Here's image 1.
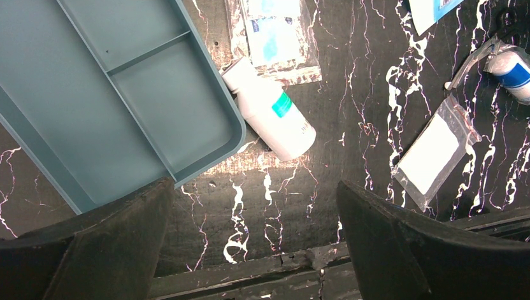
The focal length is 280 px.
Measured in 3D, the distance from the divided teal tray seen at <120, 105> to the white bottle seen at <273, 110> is 13.3 centimeters.
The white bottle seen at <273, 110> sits 23.7 centimeters from the camera.
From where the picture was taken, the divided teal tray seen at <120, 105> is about 23.5 centimeters away.
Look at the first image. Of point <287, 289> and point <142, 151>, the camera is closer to point <142, 151>.
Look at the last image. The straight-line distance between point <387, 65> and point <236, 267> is 28.9 centimeters.
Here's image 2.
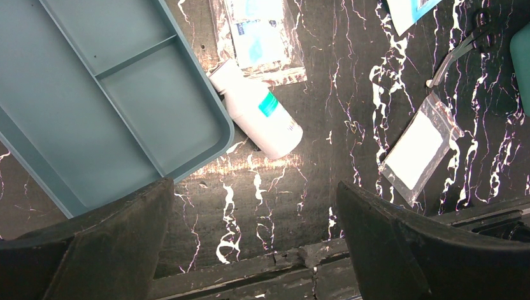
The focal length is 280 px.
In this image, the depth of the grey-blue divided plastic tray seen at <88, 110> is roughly 23.2 centimeters.
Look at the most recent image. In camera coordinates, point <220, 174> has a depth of 28.5 centimeters.
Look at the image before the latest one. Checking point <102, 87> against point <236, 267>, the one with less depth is point <102, 87>.
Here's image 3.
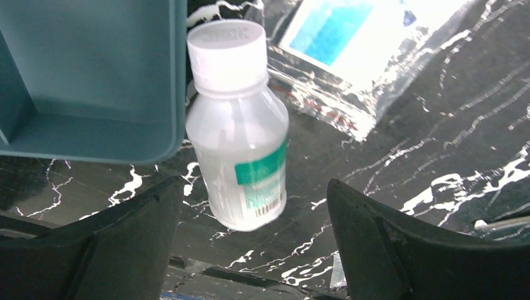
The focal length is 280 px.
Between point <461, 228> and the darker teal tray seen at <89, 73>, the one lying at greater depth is point <461, 228>.
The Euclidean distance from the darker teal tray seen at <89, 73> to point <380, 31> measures 13.4 centimeters.
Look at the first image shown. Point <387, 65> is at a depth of 32.3 centimeters.
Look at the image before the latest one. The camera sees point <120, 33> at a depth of 23.2 centimeters.
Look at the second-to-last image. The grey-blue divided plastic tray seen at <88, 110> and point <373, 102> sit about 30.8 centimeters from each other.
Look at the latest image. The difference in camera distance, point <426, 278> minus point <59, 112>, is -7.5 centimeters.
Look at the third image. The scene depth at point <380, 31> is 12.2 centimeters.
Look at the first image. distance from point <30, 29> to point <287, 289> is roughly 36.0 centimeters
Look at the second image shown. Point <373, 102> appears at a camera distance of 34.4 centimeters.
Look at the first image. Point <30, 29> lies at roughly 20.5 centimeters from the camera.
